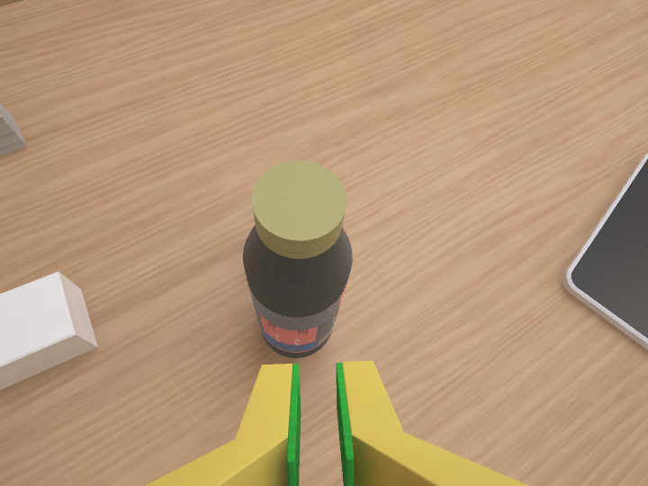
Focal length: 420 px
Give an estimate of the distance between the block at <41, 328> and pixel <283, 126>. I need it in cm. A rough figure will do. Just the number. 21
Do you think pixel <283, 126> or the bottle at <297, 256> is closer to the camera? bottle at <297, 256>
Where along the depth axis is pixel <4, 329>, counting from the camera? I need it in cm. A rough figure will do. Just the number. 21
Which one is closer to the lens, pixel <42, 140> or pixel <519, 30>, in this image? pixel <42, 140>
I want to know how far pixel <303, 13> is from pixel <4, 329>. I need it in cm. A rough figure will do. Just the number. 34
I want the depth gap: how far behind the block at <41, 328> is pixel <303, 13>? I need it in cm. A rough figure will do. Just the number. 17
